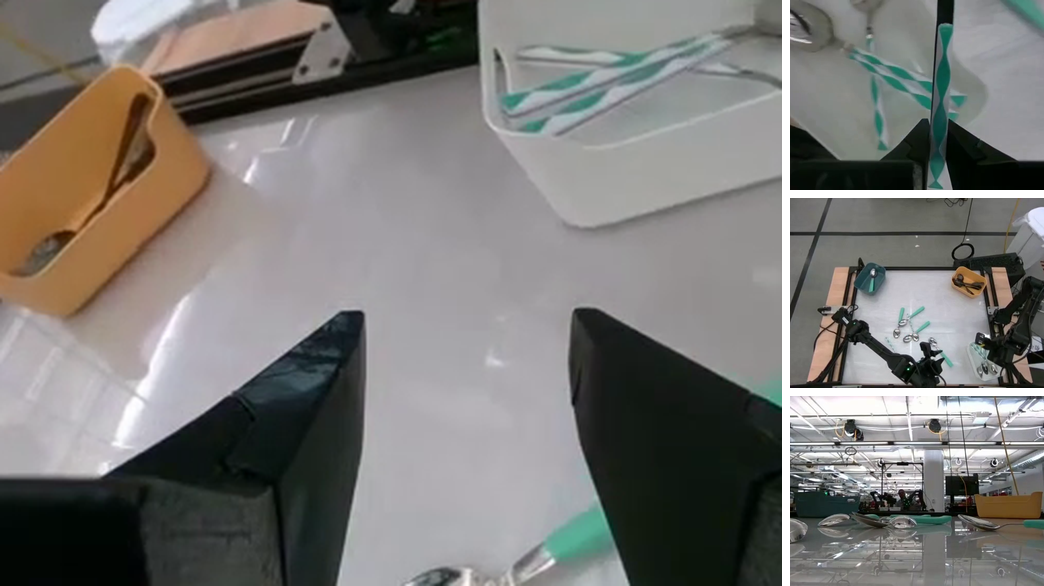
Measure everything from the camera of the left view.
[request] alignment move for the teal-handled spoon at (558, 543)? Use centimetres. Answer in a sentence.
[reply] It needs 5.3cm right and 14.8cm down.
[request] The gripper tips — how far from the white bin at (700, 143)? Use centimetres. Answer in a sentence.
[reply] It measures 22.3cm.
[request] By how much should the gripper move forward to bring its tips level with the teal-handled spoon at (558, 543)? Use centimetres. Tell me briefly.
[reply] Roughly 10.5cm ahead of the tips.
